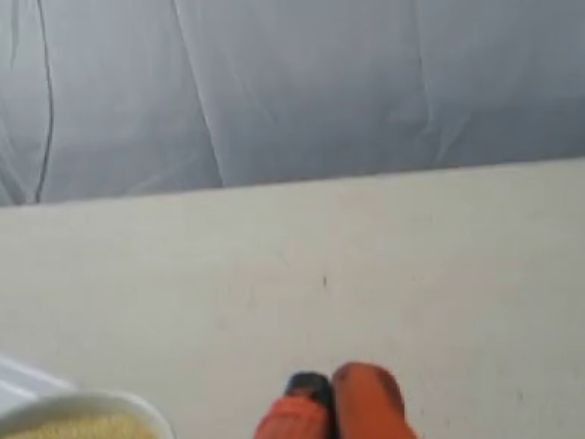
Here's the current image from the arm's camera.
How far is the bowl seen at (x=155, y=427) from where the picture was taken? Report lengths in centimetres. Number only.
36.7
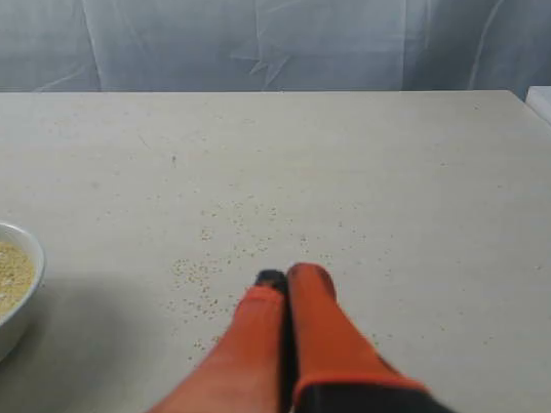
How far is the pale worktop seen at (x=388, y=183) from where the picture was taken? Report lengths in centimetres. Number only.
49.1
